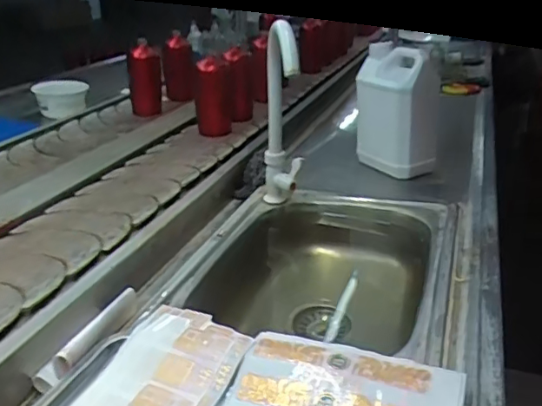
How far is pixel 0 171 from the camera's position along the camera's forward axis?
1096 mm

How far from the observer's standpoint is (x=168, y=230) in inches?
32.64

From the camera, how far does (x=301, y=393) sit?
0.516 metres

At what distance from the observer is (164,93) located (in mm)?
1646

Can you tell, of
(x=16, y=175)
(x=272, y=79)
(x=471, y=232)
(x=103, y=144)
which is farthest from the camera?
(x=103, y=144)

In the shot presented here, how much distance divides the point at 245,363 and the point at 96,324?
171 millimetres

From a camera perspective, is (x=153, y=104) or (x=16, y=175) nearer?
(x=16, y=175)

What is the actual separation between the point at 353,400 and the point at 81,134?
1.006m

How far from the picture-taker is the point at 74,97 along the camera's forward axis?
4.988 feet

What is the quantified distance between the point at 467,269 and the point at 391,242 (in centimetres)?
23.7

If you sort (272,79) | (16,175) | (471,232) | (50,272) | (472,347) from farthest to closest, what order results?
(16,175) > (272,79) > (471,232) > (50,272) > (472,347)

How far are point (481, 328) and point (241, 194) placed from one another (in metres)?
0.582

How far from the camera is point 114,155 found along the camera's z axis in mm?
1161

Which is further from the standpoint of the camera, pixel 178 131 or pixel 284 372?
pixel 178 131

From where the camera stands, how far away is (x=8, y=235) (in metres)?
0.817

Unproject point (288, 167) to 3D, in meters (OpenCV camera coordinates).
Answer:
(0.031, -0.061, 0.947)

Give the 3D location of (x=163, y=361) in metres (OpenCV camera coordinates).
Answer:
(-0.110, 0.163, 0.563)

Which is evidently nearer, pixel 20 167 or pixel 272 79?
pixel 272 79

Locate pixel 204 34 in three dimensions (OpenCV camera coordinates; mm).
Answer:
(-325, -826, 2680)

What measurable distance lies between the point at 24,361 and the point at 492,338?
1.649 ft

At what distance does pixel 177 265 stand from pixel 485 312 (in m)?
0.442

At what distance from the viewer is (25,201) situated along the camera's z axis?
1022 millimetres

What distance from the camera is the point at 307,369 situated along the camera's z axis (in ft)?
1.756
